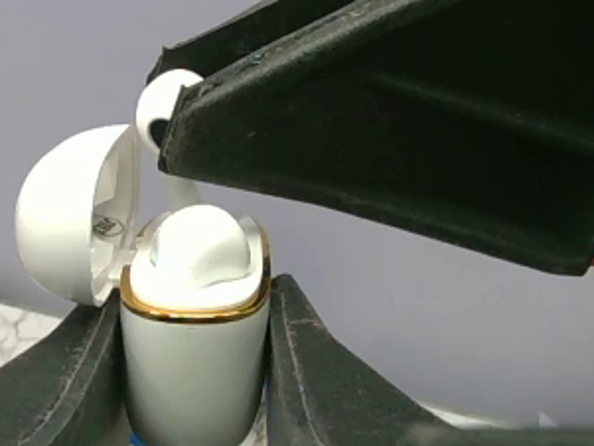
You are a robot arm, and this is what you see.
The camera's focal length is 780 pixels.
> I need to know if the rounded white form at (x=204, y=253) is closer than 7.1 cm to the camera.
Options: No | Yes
No
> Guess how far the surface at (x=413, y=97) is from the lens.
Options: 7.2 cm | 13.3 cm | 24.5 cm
13.3 cm
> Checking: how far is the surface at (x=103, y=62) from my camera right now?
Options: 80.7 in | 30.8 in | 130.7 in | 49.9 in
30.8 in
